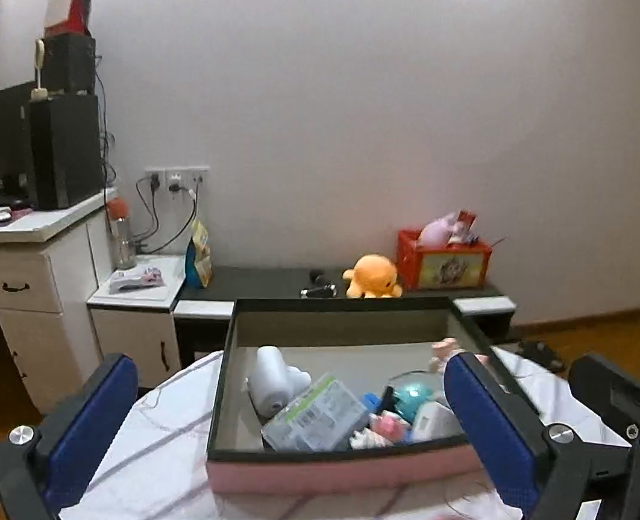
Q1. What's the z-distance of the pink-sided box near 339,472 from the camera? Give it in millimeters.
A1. about 246 mm

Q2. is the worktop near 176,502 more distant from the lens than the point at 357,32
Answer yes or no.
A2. no

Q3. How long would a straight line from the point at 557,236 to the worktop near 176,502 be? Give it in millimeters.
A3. about 1877 mm

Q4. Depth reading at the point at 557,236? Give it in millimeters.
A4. about 1563 mm

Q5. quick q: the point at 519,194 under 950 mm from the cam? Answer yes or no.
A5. no

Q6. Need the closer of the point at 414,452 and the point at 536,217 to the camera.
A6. the point at 414,452

